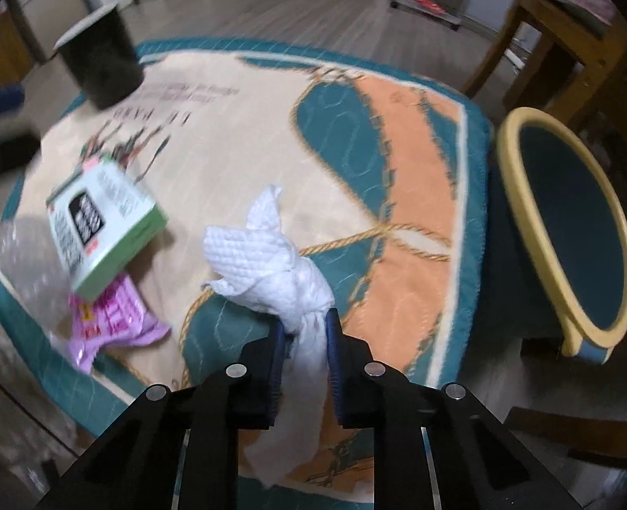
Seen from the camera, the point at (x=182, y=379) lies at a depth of 125 mm.
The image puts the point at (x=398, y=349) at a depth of 137 mm.
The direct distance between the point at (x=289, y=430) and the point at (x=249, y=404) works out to 61 mm.
